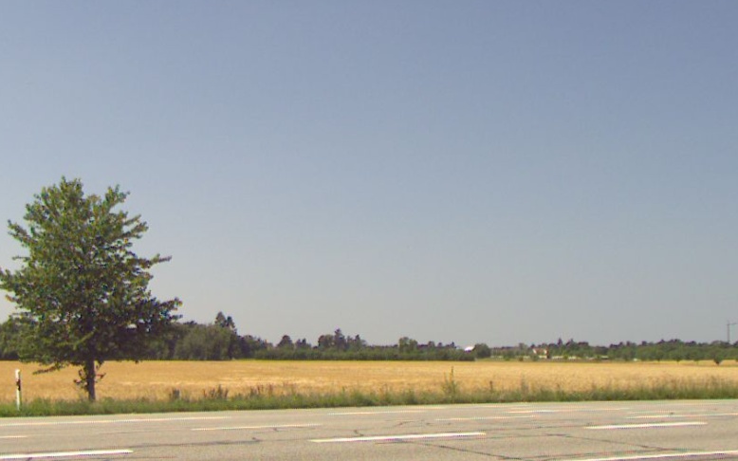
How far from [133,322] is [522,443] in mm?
21007

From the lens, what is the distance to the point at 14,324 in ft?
102

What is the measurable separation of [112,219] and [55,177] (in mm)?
2411

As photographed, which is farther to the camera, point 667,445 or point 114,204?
point 114,204

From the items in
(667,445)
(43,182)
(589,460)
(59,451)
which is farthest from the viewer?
(43,182)

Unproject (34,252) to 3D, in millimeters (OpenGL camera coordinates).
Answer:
(-12065, -649, -32510)

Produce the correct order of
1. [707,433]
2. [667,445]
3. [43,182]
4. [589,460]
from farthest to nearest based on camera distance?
[43,182] > [707,433] > [667,445] > [589,460]

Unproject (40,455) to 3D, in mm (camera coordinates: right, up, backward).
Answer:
(-3672, -2411, -9881)

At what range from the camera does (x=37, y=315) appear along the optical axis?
28795 mm

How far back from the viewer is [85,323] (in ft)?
93.7

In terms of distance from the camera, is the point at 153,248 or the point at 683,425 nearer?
the point at 683,425

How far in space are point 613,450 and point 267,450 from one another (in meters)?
4.49

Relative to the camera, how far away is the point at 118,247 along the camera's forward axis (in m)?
32.9

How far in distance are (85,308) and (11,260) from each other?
4.67 meters

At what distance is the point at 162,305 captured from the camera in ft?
106

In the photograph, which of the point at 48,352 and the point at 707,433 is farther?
the point at 48,352

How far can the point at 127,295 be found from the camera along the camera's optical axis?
1173 inches

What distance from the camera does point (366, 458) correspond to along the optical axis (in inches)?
424

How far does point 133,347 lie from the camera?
3280cm

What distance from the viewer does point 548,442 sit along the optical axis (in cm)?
1310

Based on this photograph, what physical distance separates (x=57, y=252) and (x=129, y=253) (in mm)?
2595

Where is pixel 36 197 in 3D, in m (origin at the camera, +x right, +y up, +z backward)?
(-11.26, 1.19, -30.65)

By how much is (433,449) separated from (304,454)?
1834 mm
